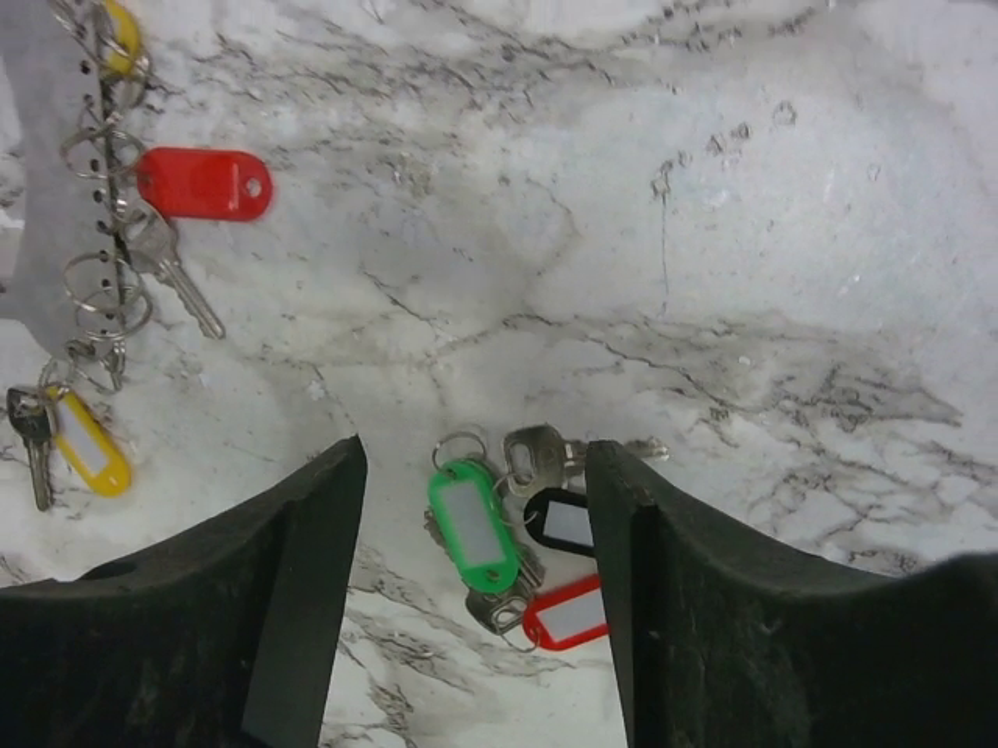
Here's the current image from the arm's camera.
Measure how far the red-tagged key at x=189, y=183 is from the gripper's fingertips. (in cm) Answer: About 13.7 cm
What's the spacing between the jaw tips and the green tag, in cm? Answer: About 6.2 cm
The gripper needs to line up with the silver key at x=150, y=240; what side-to-side move does that take, in cm? Answer: 11.3 cm left
If the gripper moves 4 cm in the direction it points, is it still short of the silver key at x=150, y=240, or not? Answer yes or no. Answer: Yes
